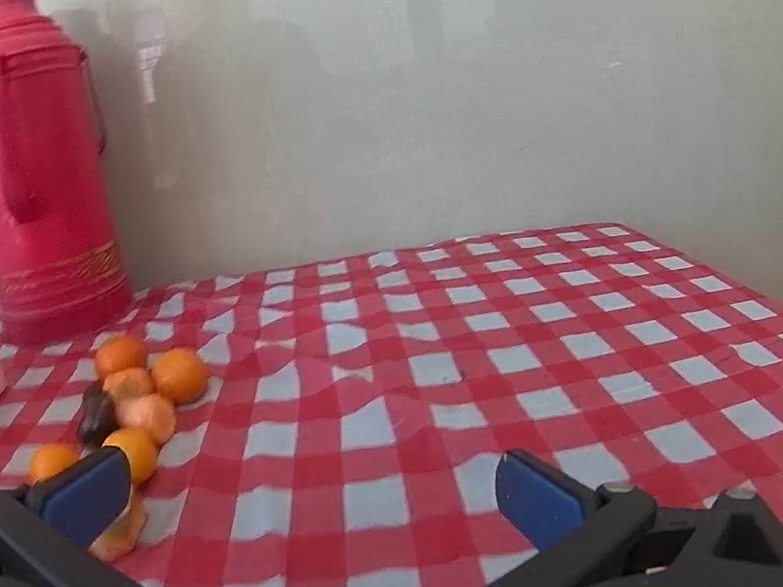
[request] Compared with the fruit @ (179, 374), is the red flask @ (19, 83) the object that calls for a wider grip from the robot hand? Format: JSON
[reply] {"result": "yes"}
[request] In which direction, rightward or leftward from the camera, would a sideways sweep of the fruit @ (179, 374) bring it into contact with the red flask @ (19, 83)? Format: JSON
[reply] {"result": "leftward"}
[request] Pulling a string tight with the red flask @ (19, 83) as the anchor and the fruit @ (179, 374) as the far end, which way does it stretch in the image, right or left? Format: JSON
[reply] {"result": "right"}
